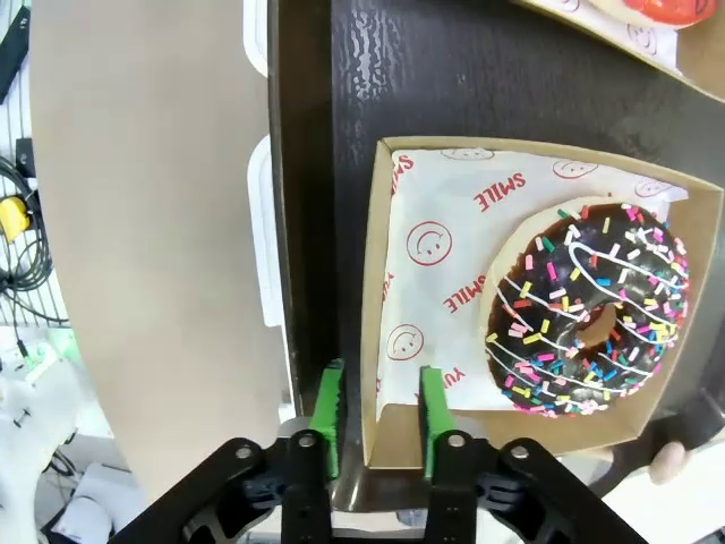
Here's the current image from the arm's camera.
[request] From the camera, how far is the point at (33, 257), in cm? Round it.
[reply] 50 cm.
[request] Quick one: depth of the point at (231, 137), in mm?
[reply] 334 mm.
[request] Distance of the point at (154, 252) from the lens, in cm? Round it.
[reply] 37 cm.
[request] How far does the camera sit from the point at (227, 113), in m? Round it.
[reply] 0.33 m.
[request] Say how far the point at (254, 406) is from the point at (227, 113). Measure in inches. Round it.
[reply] 12 in.
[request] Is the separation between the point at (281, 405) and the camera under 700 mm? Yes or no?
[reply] Yes.
